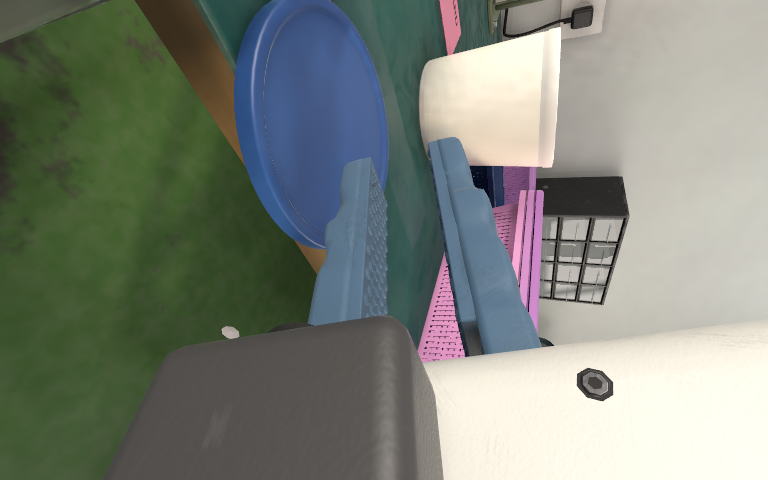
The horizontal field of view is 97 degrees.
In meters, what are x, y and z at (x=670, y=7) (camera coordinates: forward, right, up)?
(0.681, 0.572, 0.464)

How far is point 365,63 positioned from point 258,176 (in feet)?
0.345

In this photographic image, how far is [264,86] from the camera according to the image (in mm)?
123

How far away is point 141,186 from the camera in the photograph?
2.615ft

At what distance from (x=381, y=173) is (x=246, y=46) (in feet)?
0.359

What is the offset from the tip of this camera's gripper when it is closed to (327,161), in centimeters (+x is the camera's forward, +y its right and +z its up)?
(2.6, -2.5, 1.3)

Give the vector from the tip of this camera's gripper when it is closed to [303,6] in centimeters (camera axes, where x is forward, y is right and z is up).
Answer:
(0.3, -3.1, 7.0)

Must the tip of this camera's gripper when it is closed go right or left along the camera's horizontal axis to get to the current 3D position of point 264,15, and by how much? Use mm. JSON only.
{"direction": "left", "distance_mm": 42}

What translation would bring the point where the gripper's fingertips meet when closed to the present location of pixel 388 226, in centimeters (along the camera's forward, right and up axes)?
(11.3, 0.4, -1.4)

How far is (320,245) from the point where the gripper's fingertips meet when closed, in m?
0.044

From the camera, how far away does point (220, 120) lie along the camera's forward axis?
0.143 metres

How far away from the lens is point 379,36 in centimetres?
22.0

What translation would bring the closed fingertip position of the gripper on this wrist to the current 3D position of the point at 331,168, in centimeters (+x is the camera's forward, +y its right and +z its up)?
(3.0, -2.4, 1.0)

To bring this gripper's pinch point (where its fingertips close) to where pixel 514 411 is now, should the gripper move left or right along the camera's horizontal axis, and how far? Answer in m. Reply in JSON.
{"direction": "right", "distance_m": 0.019}

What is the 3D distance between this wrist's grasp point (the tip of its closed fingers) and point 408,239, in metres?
0.155

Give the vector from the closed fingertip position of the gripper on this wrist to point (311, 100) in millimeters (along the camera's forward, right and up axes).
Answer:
(13, -30, 36)

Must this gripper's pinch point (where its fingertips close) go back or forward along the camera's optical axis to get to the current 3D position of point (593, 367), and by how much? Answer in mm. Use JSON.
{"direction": "back", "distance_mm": 88}

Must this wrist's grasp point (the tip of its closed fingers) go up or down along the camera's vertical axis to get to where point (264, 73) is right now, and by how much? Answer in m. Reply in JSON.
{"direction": "up", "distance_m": 0.035}

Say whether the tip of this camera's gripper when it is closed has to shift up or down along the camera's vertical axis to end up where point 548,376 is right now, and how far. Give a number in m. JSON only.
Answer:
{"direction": "down", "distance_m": 0.043}

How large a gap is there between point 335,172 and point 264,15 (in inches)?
2.69
